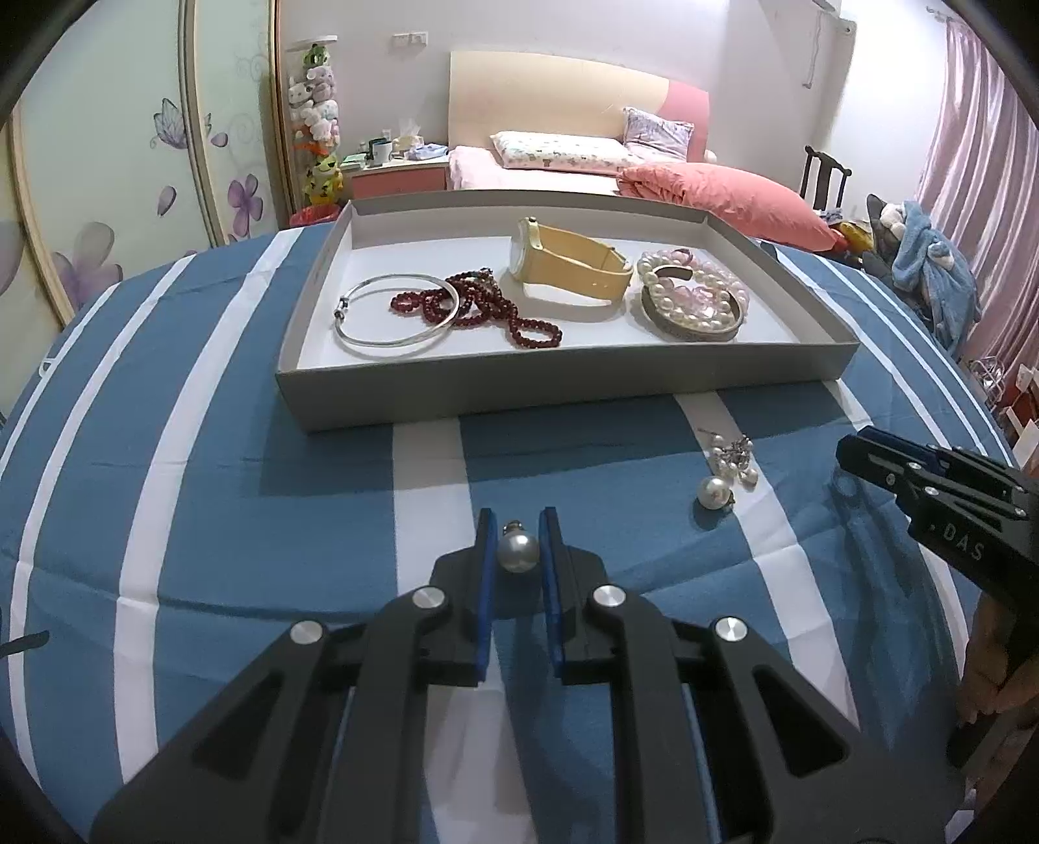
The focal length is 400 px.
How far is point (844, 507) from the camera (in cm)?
14.8
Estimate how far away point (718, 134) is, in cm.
177.5
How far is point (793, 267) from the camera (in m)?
0.353
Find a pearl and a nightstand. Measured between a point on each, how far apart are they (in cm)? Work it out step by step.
Pearl: pixel (517, 549), depth: about 11.7 cm
Nightstand: pixel (398, 177), depth: about 151.0 cm
Difference in the image plane: about 128.1 cm
Depth difference = 151.0 - 11.7 = 139.3 cm
Straight-line distance = sqrt(difference in the image plane^2 + depth difference^2) = sqrt(128.1^2 + 139.3^2) = 189.2 cm
